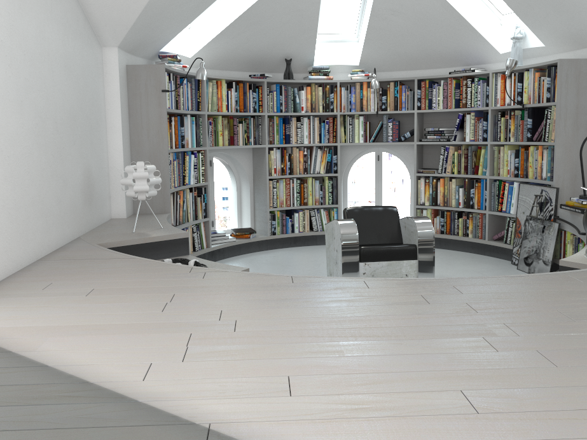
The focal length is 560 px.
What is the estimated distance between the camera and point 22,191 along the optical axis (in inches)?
123

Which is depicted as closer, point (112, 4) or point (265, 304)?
point (265, 304)

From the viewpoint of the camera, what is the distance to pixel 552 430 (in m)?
1.37

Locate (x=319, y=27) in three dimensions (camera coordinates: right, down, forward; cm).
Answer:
(91, -672, 1941)

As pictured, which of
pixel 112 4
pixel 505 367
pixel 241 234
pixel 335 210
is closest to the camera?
pixel 505 367

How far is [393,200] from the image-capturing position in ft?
106

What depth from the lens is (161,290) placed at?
2624 millimetres

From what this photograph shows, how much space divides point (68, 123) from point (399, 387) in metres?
3.14

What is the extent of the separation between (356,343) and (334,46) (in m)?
5.70

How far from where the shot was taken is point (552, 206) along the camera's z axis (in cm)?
540

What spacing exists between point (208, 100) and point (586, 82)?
3747 mm

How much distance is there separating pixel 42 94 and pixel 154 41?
80.6 inches

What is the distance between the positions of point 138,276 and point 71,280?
33cm

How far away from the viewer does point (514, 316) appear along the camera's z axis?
2.20 m

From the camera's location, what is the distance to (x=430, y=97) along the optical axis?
6653mm

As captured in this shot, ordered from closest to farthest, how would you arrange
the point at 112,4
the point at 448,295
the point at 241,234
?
1. the point at 448,295
2. the point at 112,4
3. the point at 241,234

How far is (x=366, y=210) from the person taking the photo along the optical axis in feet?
17.5

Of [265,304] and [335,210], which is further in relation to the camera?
[335,210]

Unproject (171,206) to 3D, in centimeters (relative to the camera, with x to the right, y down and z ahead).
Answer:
(-119, -13, 549)

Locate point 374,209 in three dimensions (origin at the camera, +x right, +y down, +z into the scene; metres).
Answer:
(0.76, -0.10, 5.34)

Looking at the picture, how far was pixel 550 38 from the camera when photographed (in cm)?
556

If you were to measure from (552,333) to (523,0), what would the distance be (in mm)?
4185

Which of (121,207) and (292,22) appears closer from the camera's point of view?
(121,207)
